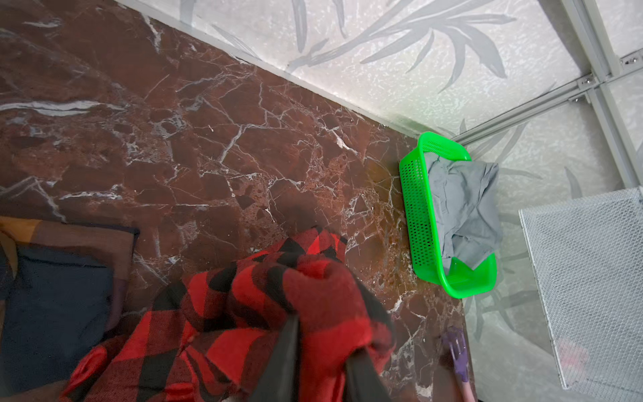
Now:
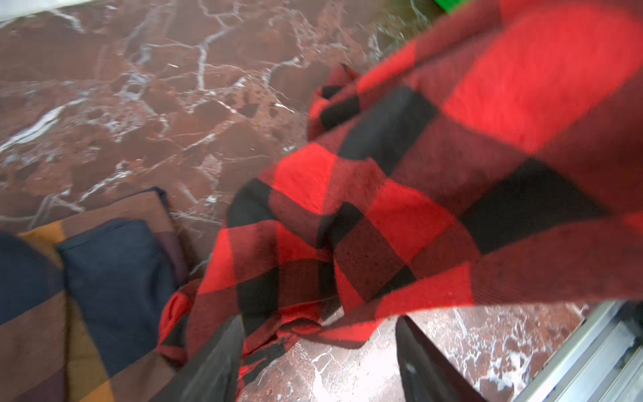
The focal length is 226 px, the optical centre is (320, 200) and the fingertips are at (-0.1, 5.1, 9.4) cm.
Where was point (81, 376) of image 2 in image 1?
out of view
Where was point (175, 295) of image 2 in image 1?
[98, 349]
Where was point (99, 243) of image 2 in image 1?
[62, 271]
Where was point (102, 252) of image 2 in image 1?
[59, 280]
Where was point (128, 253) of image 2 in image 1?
[81, 293]
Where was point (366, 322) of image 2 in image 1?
out of view
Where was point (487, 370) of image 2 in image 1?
out of view
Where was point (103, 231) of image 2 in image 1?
[73, 262]
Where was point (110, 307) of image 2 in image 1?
[34, 331]
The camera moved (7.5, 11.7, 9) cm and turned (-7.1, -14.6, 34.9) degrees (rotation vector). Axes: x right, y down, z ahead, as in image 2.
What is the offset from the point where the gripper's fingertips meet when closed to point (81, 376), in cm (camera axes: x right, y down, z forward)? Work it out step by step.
In image 1: out of view, so can't triangulate
Depth ≈ 17.4 cm
Right of the camera ≈ -18.5 cm
Down from the camera ≈ 12.8 cm
Offset = (right, down, depth) - fingertips = (-18.5, 12.8, 17.4) - (-0.1, 5.1, 9.4) = (-18.4, 7.7, 8.0) cm
Between the fingers? no
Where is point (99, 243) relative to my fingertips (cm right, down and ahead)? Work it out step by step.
In image 1: (62, 271)
Lens distortion: small
With the camera's turn undone = (62, 271) rotated by (7.1, 14.6, -34.9) degrees = (229, 322)
Parallax in x = 229 - 99 = 130 px
Pixels from centre = 229 - 320 = -91 px
Depth = (focal length × move right - pixels from centre × move ahead) / parallax = (226 × 7.5 - (-91) × 9) / 130 = (1695 - (-819)) / 130 = 2514 / 130 = 19.3 cm
Right of the camera ≈ -19.0 cm
Down from the camera ≈ 3.5 cm
Offset = (right, down, depth) - fingertips = (-19.0, 3.5, 19.3) - (-0.1, 5.1, 9.4) = (-18.9, -1.6, 9.9) cm
Between the fingers? no
